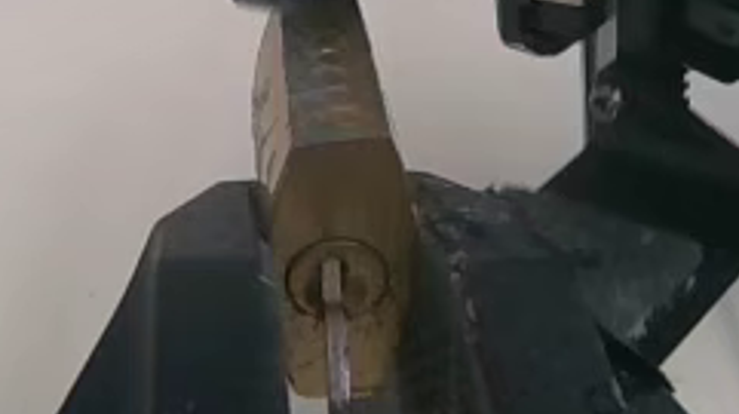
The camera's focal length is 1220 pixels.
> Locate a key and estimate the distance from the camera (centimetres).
(338, 391), 9.2 centimeters
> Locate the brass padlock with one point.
(323, 170)
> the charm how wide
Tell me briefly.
This photo doesn't show any charm.
